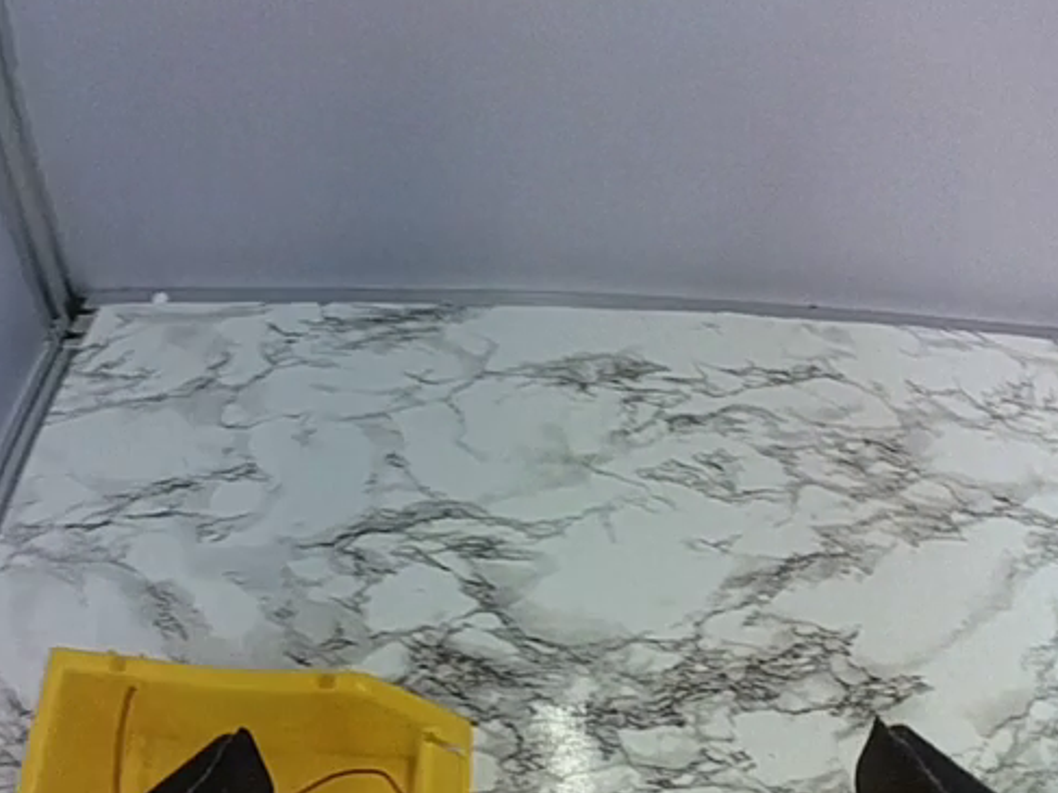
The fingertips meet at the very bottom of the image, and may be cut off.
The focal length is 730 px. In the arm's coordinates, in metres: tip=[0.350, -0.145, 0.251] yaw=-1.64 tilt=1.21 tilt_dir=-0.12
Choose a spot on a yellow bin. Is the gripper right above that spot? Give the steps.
Yellow bin: pixel (120, 722)
Where the gripper would land: below the picture
Gap right in the picture ≈ -0.168 m
Gap up in the picture ≈ 0.055 m
Picture right, in the arm's axes = (cos(yaw), sin(yaw)) = (cos(-1.64), sin(-1.64)) = (-0.069, -0.998)
Picture up, in the arm's axes = (-sin(yaw), cos(yaw)) = (0.998, -0.069)
Move = gap right * picture right + gap up * picture up = -0.168 * (-0.069, -0.998) + 0.055 * (0.998, -0.069) = (0.066, 0.164) m
Target = tip + move = (0.350, -0.145) + (0.066, 0.164) = (0.416, 0.019) m
Length of the move = sqrt(0.066^2 + 0.164^2) = 0.177 m
Lined up (within 0.02 m)? 0.177 >= 0.02, so no
